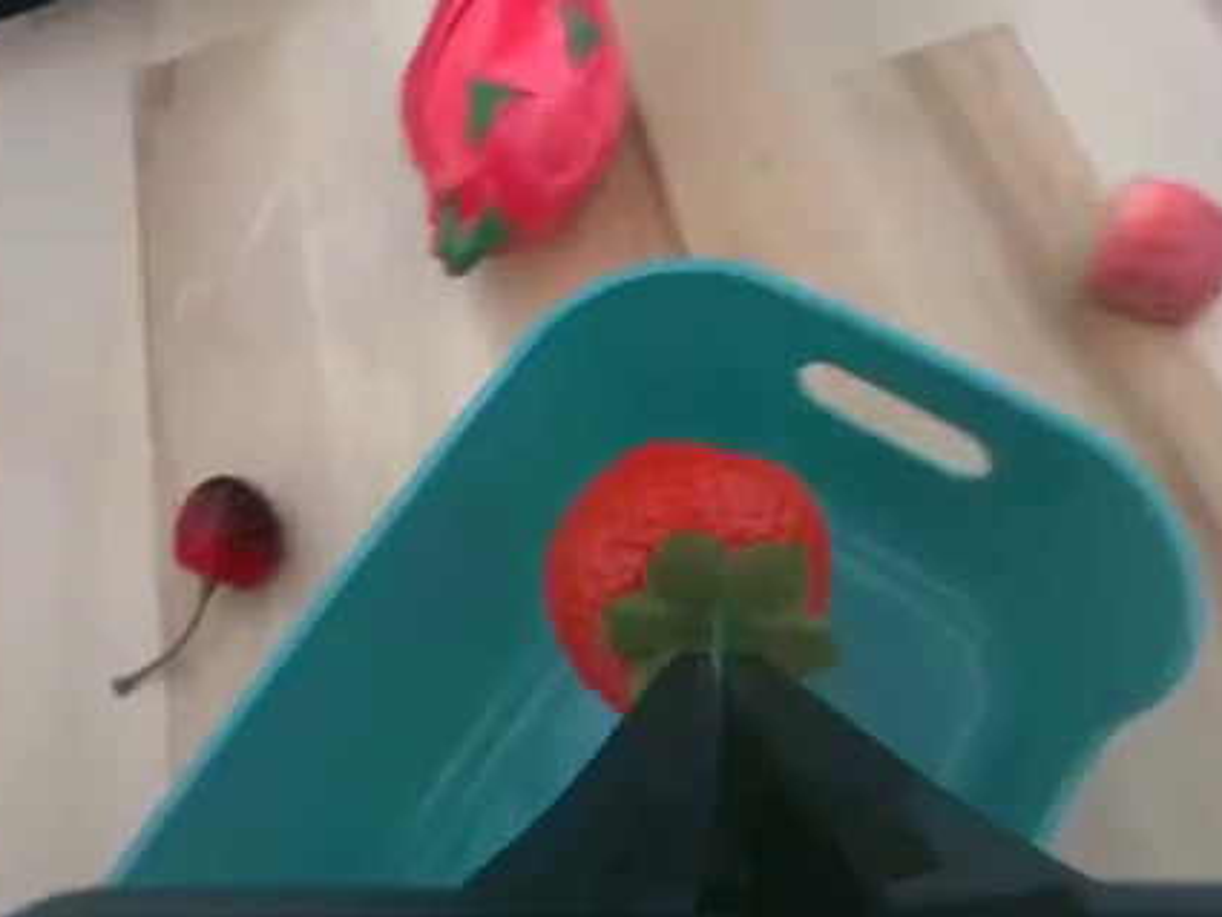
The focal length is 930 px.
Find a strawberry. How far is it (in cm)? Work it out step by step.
Position in the image: (685, 561)
Opposite edges: (546, 592), (826, 542)
Size in pixels = √((826 - 546)² + (592 - 542)²) = 284 px
True size ≈ 3.7 cm
Distance from the camera = focal length · true size / size in pixels = 930 · 3.7 / 284 = 12.1 cm
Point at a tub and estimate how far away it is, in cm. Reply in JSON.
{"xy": [1036, 622], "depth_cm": 16.0}
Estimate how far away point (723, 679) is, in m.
0.10
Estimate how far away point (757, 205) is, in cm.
22.2
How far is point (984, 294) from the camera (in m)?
0.20
